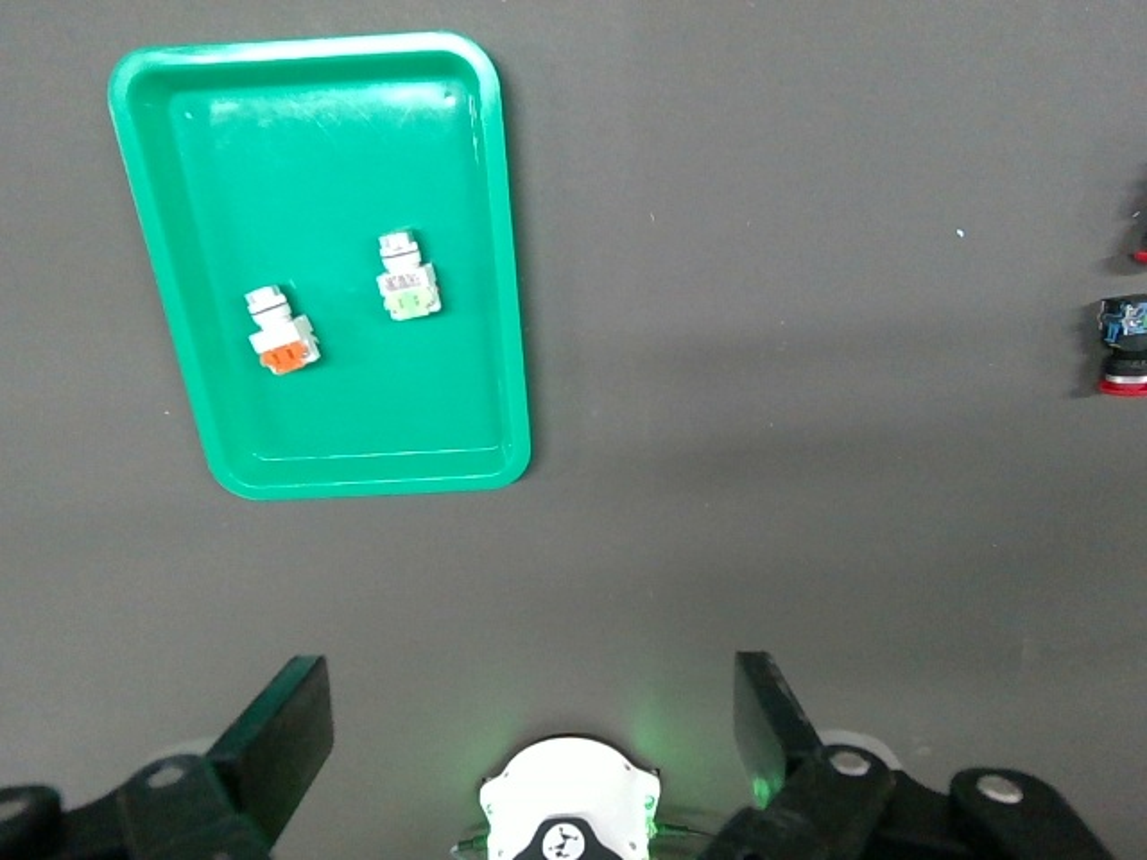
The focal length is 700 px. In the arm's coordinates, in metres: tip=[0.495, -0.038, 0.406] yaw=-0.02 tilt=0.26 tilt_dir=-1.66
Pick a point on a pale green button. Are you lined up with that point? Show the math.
Pale green button: at (409, 276)
Spot straight below the gripper: (573, 339)
Offset right in the image ≈ -0.117 m
Offset up in the image ≈ 0.056 m
Image right, in the arm's axes = (cos(yaw), sin(yaw)) = (cos(-0.02), sin(-0.02)) = (1.000, -0.020)
Image up, in the arm's axes = (-sin(yaw), cos(yaw)) = (0.020, 1.000)
Move = offset right · image right + offset up · image up = -0.117 · (1.000, -0.020) + 0.056 · (0.020, 1.000) = (-0.116, 0.058) m
New position = tip + move = (0.495, -0.038) + (-0.116, 0.058) = (0.379, 0.020) m
Distance to move = √((-0.116)² + 0.058²) = 0.130 m
Lined up (within 0.02 m)? 0.130 ≥ 0.02, so no
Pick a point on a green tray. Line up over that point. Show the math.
Green tray: at (484, 269)
Spot straight below the gripper: (573, 339)
Offset right in the image ≈ -0.066 m
Offset up in the image ≈ 0.056 m
Image right, in the arm's axes = (cos(yaw), sin(yaw)) = (cos(-0.02), sin(-0.02)) = (1.000, -0.020)
Image up, in the arm's axes = (-sin(yaw), cos(yaw)) = (0.020, 1.000)
Move = offset right · image right + offset up · image up = -0.066 · (1.000, -0.020) + 0.056 · (0.020, 1.000) = (-0.065, 0.057) m
New position = tip + move = (0.495, -0.038) + (-0.065, 0.057) = (0.430, 0.019) m
Distance to move = √((-0.065)² + 0.057²) = 0.086 m
Lined up before moving (within 0.02 m)? 0.086 ≥ 0.02, so no
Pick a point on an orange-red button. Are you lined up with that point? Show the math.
Orange-red button: at (276, 334)
Spot straight below the gripper: (573, 339)
Offset right in the image ≈ -0.221 m
Offset up in the image ≈ 0.016 m
Image right, in the arm's axes = (cos(yaw), sin(yaw)) = (cos(-0.02), sin(-0.02)) = (1.000, -0.020)
Image up, in the arm's axes = (-sin(yaw), cos(yaw)) = (0.020, 1.000)
Move = offset right · image right + offset up · image up = -0.221 · (1.000, -0.020) + 0.016 · (0.020, 1.000) = (-0.221, 0.020) m
New position = tip + move = (0.495, -0.038) + (-0.221, 0.020) = (0.274, -0.018) m
Distance to move = √((-0.221)² + 0.020²) = 0.222 m
Lined up (within 0.02 m)? 0.222 ≥ 0.02, so no
